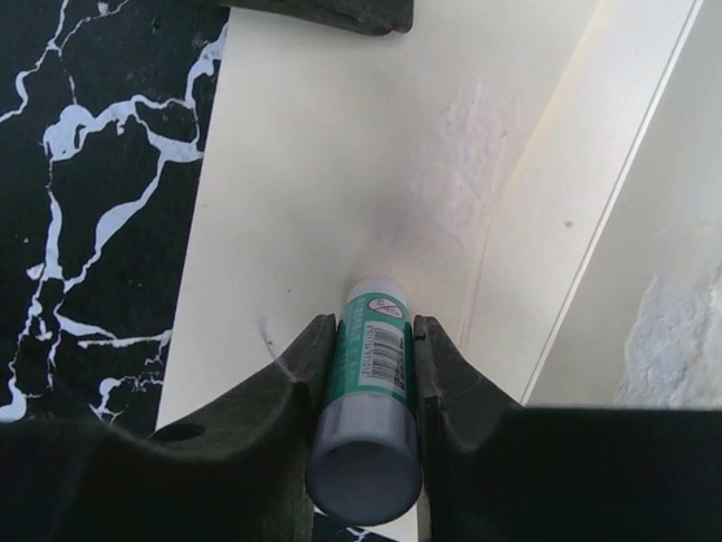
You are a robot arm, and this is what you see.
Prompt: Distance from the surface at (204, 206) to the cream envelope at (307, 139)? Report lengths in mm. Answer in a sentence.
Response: I get 39 mm.

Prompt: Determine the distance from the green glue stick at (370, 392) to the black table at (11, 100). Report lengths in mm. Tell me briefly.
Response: Somewhere around 145 mm.

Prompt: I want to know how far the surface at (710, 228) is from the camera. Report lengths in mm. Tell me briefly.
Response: About 136 mm.

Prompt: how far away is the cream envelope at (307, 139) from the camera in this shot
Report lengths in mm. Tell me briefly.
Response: Close to 153 mm.

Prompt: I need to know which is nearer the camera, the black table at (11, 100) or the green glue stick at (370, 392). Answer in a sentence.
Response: The closer one is the green glue stick.

